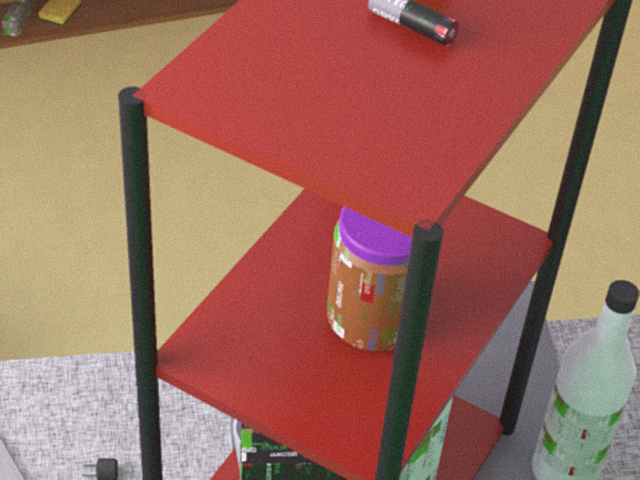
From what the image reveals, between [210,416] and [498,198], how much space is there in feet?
5.52

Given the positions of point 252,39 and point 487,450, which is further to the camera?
point 487,450

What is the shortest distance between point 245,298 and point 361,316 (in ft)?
0.42

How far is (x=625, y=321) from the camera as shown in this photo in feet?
4.34

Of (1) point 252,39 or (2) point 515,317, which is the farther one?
(2) point 515,317

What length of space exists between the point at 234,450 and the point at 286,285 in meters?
0.31

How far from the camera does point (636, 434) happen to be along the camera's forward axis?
5.153 feet

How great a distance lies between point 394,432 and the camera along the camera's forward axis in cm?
104.1

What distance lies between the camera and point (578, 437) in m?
1.42

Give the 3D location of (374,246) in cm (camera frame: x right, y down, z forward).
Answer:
(4.6, 0.5, 113.0)

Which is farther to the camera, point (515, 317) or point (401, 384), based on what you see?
point (515, 317)

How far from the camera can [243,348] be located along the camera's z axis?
3.969 feet

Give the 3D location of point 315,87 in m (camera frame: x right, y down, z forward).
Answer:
(-0.003, -0.112, 0.990)

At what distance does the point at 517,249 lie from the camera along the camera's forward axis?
4.318 feet

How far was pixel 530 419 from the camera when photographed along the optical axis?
1573 millimetres

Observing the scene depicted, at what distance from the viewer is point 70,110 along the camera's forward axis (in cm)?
324.2

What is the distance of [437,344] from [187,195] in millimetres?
1892
